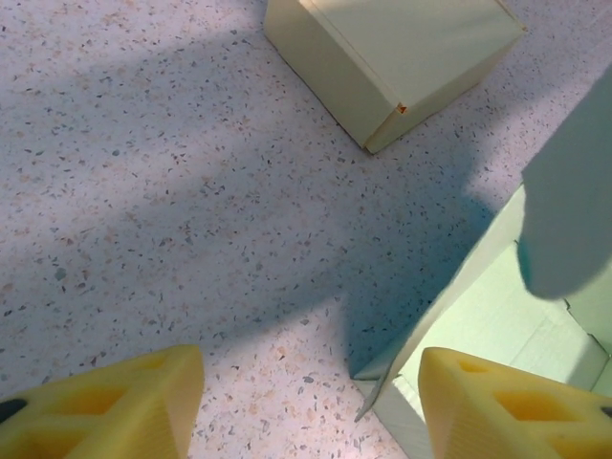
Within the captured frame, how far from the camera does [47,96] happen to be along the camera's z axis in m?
0.181

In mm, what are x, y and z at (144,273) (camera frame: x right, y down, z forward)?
(-73, 20, 167)

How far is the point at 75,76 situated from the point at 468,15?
0.240 meters

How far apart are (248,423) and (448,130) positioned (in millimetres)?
223

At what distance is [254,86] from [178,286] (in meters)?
0.126

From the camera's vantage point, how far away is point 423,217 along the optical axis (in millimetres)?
228

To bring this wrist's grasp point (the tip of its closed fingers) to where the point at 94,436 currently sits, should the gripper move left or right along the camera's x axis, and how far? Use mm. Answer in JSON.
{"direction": "left", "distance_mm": 33}

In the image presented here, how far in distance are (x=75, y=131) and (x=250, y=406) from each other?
15.4 cm

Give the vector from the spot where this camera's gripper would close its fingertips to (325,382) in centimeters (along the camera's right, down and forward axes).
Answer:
(0.8, 3.8, 8.2)

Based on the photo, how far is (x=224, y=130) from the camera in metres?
0.205

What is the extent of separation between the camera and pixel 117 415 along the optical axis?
60 mm

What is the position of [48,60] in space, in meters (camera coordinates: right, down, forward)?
(-0.131, -0.086, 0.187)

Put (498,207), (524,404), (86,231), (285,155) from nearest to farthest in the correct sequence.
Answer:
(524,404) < (86,231) < (285,155) < (498,207)

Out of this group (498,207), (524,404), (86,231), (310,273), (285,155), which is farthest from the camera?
(498,207)

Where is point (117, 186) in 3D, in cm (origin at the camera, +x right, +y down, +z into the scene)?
(-9.0, -2.0, 17.6)

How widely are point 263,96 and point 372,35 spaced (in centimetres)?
7.1

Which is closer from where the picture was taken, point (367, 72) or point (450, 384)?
point (450, 384)

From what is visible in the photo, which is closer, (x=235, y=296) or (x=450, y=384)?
(x=450, y=384)

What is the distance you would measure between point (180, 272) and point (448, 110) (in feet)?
0.711

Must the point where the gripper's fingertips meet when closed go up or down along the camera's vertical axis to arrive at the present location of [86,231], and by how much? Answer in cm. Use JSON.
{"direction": "up", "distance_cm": 3.3}

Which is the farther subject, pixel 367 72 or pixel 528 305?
pixel 528 305

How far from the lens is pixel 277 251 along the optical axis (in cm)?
19.1

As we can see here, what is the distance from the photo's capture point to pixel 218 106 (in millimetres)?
209

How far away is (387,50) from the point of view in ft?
0.679

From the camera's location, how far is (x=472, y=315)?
0.213 m

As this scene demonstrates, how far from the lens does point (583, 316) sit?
237 mm

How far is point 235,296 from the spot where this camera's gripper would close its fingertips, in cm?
9.0
